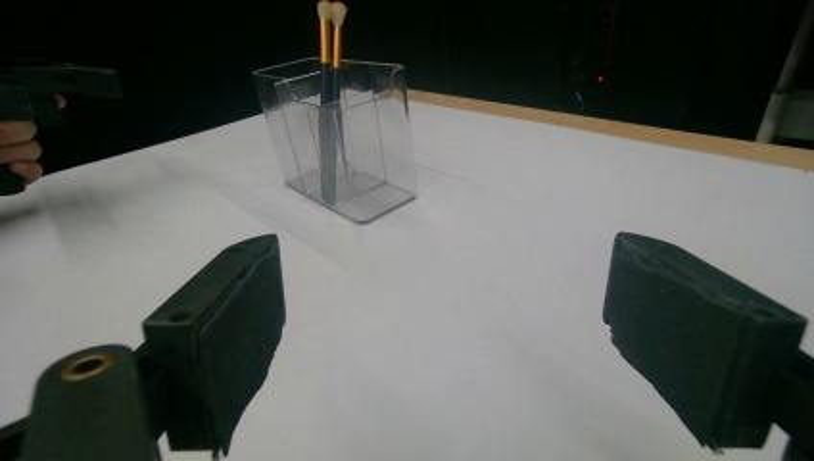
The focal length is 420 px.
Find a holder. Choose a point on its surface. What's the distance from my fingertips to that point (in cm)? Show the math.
Where the fingertips would meet: pixel (439, 254), depth ≈ 11.2 cm
Holder: pixel (335, 110), depth ≈ 26.5 cm
Ahead = object depth - fingertip depth = 26.5 - 11.2 = 15.3 cm
Right of the fingertips ≈ -5.4 cm
Down from the fingertips ≈ -8.3 cm
Straight-line distance = sqrt(ahead^2 + right^2 + down^2) = sqrt(15.3^2 + (-5.4)^2 + (-8.3)^2) = 18.2 cm
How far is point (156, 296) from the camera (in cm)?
26.4
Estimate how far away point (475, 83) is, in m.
1.706
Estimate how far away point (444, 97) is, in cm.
66.8
